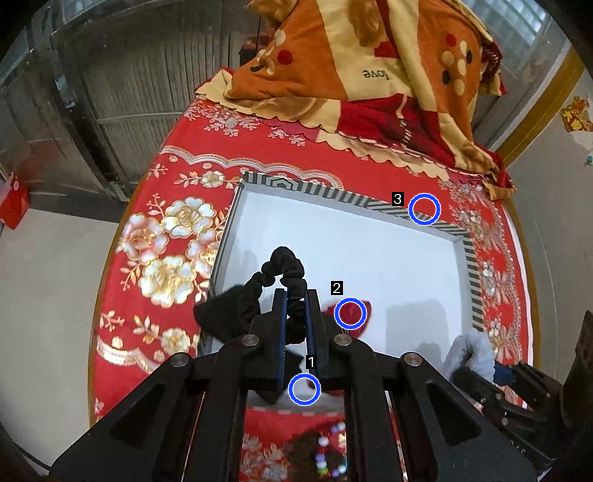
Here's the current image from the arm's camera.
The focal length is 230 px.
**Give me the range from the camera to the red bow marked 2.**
Roughly 21.5 centimetres from the viewpoint.

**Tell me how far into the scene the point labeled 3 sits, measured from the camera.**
Close to 32.1 centimetres.

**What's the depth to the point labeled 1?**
Approximately 18.9 centimetres.

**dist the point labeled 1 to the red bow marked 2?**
About 8.9 centimetres apart.

